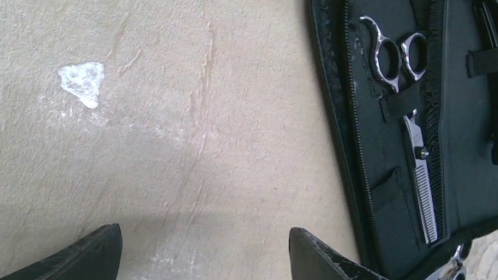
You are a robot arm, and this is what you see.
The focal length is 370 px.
Is the black case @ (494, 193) right of the gripper or left of it? Answer: Right.
Measured only along the gripper's pointing direction, how far away from the fingertips is the black case? Answer: 93mm.
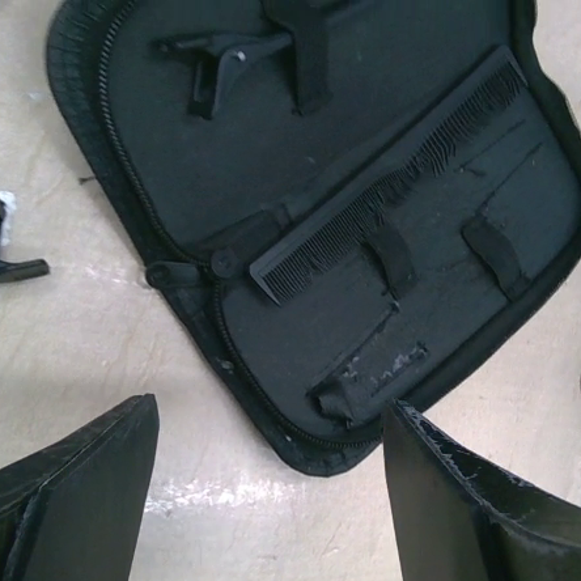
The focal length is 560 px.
Is the black comb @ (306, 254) right of the gripper or left of it? Answer: Right.
Measured only along the gripper's pointing direction, how far away from the fingertips is the black comb? Answer: 83mm.
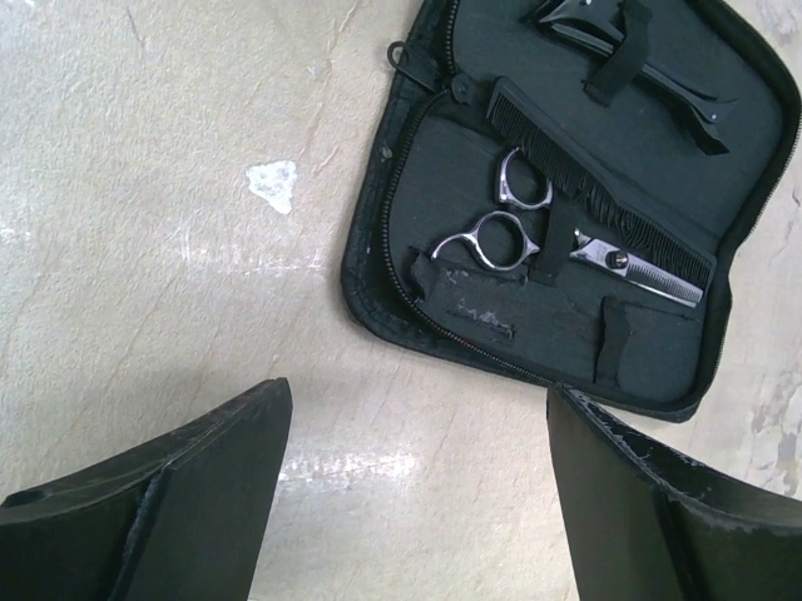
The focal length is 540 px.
Is the black zip case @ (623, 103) right of the gripper or left of it? Answer: Right.
Measured only along the gripper's pointing direction, how far away from the fingertips is the black zip case? Answer: 146mm.
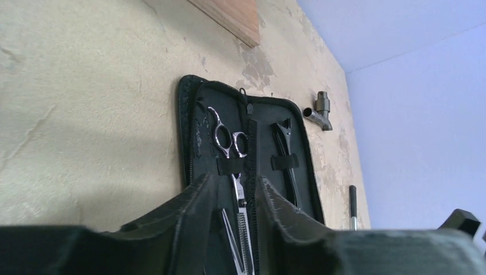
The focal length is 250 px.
Measured only along the gripper's pointing direction, how far away from the fingertips is the black case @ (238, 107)? Answer: 129mm.
